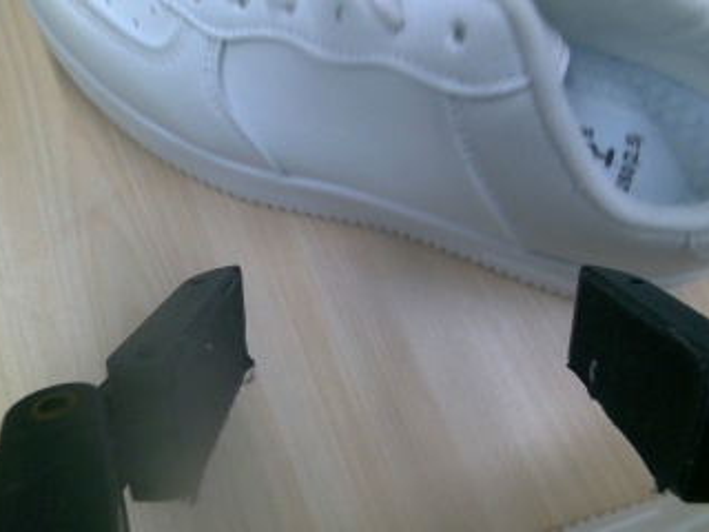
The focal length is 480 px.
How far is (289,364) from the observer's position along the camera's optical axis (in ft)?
0.600

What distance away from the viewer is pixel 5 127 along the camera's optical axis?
0.198m

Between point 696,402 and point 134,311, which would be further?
point 134,311

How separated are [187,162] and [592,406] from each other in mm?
183

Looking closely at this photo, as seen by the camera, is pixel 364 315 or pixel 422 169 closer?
pixel 422 169

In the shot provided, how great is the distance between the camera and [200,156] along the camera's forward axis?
0.181 m

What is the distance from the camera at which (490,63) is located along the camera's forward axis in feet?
0.374

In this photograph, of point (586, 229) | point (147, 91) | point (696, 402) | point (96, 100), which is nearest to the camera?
point (696, 402)

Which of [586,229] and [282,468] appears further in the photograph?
[282,468]

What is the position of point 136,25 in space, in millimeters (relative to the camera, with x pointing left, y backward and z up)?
(69, -152, 76)

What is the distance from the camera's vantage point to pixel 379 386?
0.597 feet

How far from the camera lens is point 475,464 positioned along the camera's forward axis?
177 mm

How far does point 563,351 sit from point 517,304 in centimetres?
2.5

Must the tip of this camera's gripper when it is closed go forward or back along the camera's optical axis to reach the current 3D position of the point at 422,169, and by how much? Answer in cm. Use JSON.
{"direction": "forward", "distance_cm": 3.7}

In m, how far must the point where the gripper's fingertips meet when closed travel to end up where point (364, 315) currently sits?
0.076

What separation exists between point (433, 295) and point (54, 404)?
0.143 m

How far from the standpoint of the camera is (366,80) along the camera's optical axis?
13.3 centimetres

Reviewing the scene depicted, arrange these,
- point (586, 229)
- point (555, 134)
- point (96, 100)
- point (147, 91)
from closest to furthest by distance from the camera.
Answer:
point (555, 134) → point (586, 229) → point (147, 91) → point (96, 100)

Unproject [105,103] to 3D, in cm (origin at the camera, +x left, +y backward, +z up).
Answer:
(9.5, -18.5, 6.2)

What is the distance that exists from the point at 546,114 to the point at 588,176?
2.2cm

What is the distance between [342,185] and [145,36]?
7.8 cm

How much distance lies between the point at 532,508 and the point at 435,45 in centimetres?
16.1

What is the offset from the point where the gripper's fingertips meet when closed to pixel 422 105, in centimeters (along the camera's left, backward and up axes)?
(-0.7, -1.8, 5.0)

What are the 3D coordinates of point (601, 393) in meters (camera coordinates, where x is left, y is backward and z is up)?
(-0.047, -0.090, -0.024)

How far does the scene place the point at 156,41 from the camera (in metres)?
0.152

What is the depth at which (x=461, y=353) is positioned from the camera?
0.185 m

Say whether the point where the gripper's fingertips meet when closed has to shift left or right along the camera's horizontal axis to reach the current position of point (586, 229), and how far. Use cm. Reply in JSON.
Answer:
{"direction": "right", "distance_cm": 5.7}
